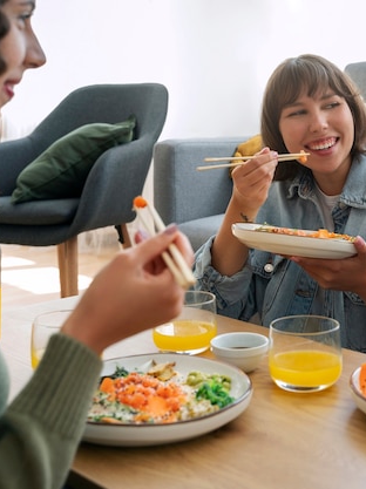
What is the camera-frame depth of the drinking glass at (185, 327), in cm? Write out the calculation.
Opposite edges: (152, 332), (216, 332)
Actual size across the view ~ 11.8 cm
Size in pixels = 216 - 152 = 64 px
Focal length ~ 720 px
Depth = focal length * actual size / size in pixels = 720 * 11.8 / 64 = 132.8 cm
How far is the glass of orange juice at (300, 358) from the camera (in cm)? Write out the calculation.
Opposite edges: (305, 314), (304, 392)
Actual size across the view ~ 11.9 cm
Size in pixels = sqrt((305 - 304)**2 + (392 - 314)**2) = 78 px
Depth = focal length * actual size / size in pixels = 720 * 11.9 / 78 = 109.8 cm
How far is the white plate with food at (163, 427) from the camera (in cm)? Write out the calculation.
Opposite edges: (89, 413), (243, 412)
Actual size across the view ~ 21.5 cm
Size in pixels = sqrt((243 - 89)**2 + (413 - 412)**2) = 154 px
Depth = focal length * actual size / size in pixels = 720 * 21.5 / 154 = 100.5 cm
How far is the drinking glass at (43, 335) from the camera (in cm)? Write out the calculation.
Opposite edges: (69, 309), (32, 369)
Actual size across the view ~ 10.9 cm
Size in pixels = sqrt((69 - 32)**2 + (369 - 309)**2) = 70 px
Depth = focal length * actual size / size in pixels = 720 * 10.9 / 70 = 112.1 cm
